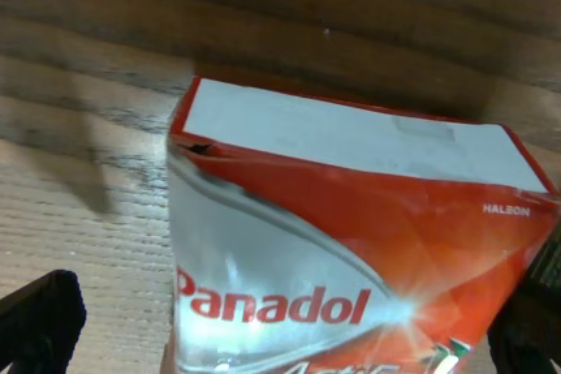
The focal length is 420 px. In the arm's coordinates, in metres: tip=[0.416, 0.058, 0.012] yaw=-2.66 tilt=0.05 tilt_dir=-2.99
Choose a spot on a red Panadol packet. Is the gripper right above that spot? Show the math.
Red Panadol packet: pixel (366, 215)
Going straight down, the gripper lands at: (269, 289)
Gap right in the picture ≈ 0.015 m
Gap up in the picture ≈ 0.031 m
Picture right, in the arm's axes = (cos(yaw), sin(yaw)) = (cos(-2.66), sin(-2.66)) = (-0.886, -0.463)
Picture up, in the arm's axes = (-sin(yaw), cos(yaw)) = (0.463, -0.886)
Move = gap right × picture right + gap up × picture up = 0.015 × (-0.886, -0.463) + 0.031 × (0.463, -0.886) = (0.001, -0.034) m
Goal = tip + move = (0.416, 0.058) + (0.001, -0.034) = (0.417, 0.024) m
Length of the move = √(0.001² + (-0.034)²) = 0.034 m
Lined up (within 0.02 m)? 0.034 ≥ 0.02, so no
